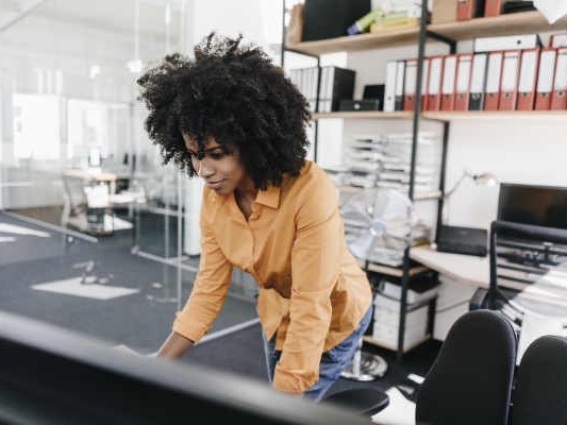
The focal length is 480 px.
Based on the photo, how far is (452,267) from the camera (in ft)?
7.71

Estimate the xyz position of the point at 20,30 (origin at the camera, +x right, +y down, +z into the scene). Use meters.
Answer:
(-1.14, -0.79, 2.10)

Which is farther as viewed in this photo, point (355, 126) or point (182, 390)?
point (355, 126)

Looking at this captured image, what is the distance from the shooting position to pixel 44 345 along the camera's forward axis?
28cm

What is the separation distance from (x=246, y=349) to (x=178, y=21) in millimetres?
2151

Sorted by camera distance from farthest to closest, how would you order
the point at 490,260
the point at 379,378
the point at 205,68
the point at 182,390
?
the point at 379,378, the point at 490,260, the point at 205,68, the point at 182,390

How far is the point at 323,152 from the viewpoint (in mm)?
4169

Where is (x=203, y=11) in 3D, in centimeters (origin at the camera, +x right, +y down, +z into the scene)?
(-53, -134, 319)

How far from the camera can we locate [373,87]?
2971mm

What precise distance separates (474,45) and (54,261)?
7.96 ft

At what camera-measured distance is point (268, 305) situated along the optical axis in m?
1.50

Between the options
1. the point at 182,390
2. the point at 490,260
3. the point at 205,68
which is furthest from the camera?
the point at 490,260

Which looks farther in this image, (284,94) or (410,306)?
(410,306)

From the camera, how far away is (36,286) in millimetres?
2372

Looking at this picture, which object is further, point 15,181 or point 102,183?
point 102,183

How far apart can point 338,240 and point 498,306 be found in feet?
3.77

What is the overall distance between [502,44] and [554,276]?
48.2 inches

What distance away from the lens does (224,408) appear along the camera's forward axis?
234 mm

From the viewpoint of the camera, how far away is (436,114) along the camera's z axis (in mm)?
2570

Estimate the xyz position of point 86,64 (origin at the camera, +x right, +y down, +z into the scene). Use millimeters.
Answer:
(-1004, -758, 2461)

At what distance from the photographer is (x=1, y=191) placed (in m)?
2.15

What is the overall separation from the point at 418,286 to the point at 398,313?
21 cm

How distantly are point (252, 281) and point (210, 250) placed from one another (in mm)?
2336
